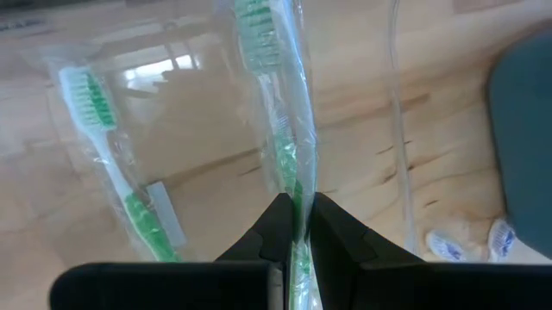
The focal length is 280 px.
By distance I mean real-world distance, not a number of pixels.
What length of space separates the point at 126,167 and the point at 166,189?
23mm

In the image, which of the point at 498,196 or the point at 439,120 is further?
the point at 498,196

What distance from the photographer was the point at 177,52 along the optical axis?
0.144 meters

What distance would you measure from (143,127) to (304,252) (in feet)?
0.348

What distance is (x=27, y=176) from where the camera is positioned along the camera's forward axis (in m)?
0.137

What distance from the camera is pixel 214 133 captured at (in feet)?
0.519

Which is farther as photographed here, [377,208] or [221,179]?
[377,208]

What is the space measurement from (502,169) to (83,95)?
29.5 cm

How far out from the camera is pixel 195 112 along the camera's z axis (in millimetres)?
153

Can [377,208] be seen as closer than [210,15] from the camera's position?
No

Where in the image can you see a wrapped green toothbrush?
[275,112]

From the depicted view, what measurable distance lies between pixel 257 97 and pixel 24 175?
0.124 m

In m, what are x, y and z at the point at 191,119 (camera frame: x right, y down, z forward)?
(-0.048, -0.021, 0.153)

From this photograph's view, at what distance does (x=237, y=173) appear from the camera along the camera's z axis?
0.168 m

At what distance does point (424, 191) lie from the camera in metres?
0.216

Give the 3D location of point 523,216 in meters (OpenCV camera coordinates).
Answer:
(0.202, 0.048, 0.226)

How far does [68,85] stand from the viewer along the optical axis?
0.436 feet

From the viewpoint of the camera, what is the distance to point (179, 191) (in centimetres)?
16.0
